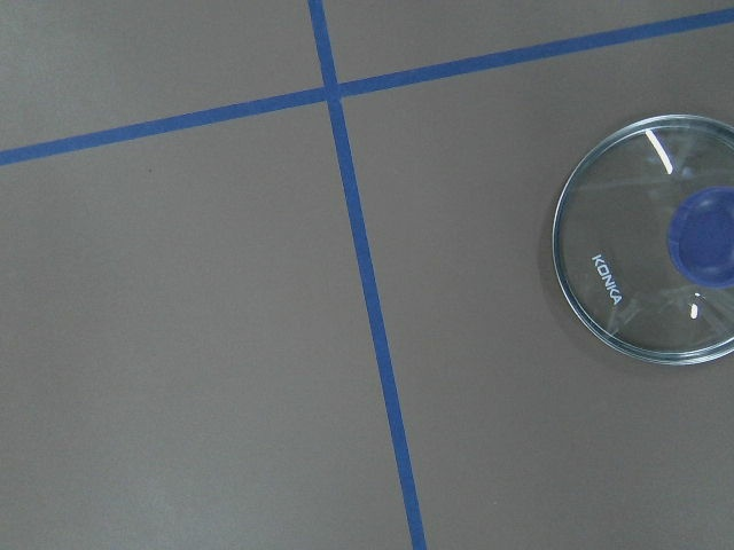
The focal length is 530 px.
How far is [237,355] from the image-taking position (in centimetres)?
38.8

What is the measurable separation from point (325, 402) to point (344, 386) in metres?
0.019

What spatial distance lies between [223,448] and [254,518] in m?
0.057

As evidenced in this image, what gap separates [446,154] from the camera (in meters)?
0.381

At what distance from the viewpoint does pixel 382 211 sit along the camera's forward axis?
383 millimetres

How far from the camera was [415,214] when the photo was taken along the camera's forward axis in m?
0.383

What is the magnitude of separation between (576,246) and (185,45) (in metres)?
0.313

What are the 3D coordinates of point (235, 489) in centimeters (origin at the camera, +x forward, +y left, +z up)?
(39.1, 9.7, -15.6)

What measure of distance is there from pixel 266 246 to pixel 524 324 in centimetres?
19.5

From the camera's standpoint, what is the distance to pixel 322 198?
0.383 meters

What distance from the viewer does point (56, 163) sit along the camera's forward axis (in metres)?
0.384

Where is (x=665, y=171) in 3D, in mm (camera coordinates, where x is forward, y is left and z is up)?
(372, -209, 74)

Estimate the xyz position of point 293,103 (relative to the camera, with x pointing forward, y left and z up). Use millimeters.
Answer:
(381, 53, 124)

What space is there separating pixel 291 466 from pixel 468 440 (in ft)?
0.428

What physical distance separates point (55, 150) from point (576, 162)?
37.5 cm

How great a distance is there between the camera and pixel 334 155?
15.03 inches

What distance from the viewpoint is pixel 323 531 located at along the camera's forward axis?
391mm

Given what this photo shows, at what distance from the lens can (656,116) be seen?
378 mm
